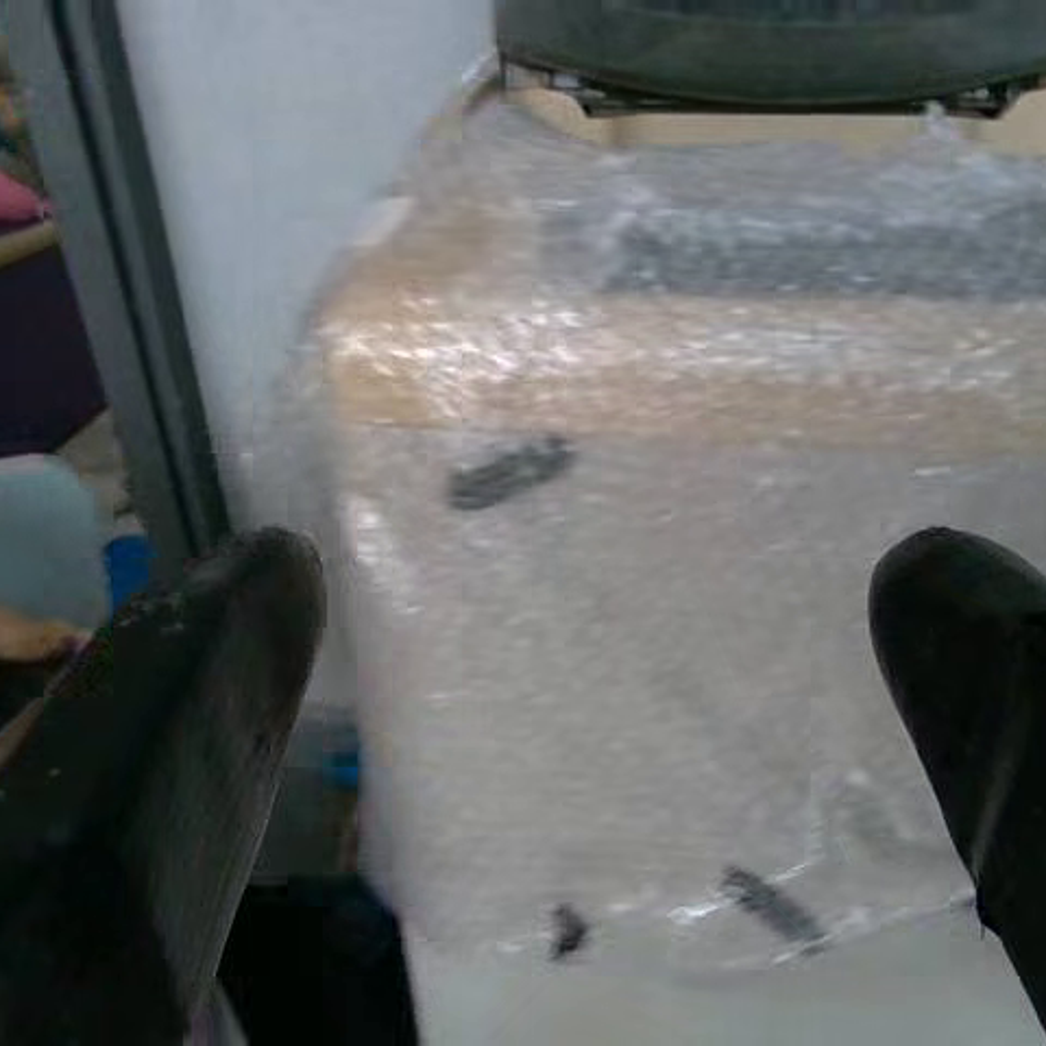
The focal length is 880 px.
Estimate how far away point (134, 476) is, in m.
0.914
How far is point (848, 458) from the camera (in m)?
0.336
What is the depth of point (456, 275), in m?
0.356
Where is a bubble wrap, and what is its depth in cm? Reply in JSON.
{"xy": [650, 391], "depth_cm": 33.5}
